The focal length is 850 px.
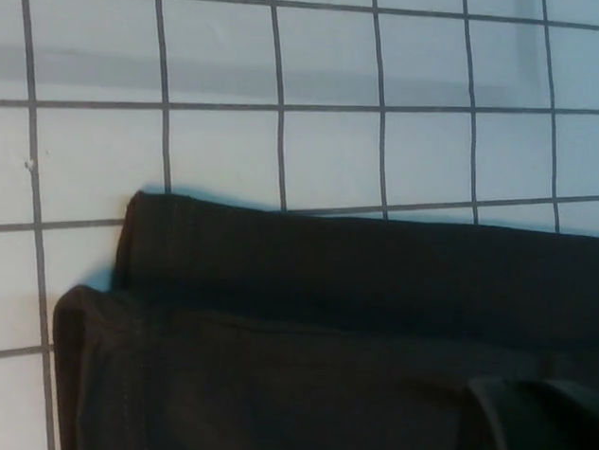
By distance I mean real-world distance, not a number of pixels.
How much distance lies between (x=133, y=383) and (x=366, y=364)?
0.310ft

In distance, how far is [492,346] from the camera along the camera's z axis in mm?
364

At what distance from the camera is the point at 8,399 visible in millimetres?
255

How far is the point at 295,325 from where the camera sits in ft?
1.01

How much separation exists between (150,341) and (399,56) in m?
0.15

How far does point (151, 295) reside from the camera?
27.9cm

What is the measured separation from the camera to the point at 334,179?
32.4 cm

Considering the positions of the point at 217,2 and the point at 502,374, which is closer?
the point at 217,2

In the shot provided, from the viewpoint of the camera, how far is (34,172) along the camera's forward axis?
0.26 metres

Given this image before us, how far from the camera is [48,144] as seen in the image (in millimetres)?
264

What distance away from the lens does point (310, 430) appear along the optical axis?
1.035 ft

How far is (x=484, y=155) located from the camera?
367 mm

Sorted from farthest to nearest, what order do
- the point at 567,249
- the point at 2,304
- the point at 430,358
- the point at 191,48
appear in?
1. the point at 567,249
2. the point at 430,358
3. the point at 191,48
4. the point at 2,304

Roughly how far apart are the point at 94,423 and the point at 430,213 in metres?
0.16

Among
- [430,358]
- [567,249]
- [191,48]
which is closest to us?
[191,48]

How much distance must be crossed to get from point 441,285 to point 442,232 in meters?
0.02

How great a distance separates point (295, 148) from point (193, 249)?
57 millimetres

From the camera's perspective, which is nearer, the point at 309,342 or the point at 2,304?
the point at 2,304

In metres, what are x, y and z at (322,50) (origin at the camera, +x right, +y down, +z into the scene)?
(0.008, -0.066, 0.324)

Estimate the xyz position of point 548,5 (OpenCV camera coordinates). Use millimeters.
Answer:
(109, -97, 392)

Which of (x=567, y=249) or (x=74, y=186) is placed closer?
(x=74, y=186)

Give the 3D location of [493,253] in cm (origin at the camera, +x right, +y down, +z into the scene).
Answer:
(7.9, 1.2, 36.4)

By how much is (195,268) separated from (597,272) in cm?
19.9
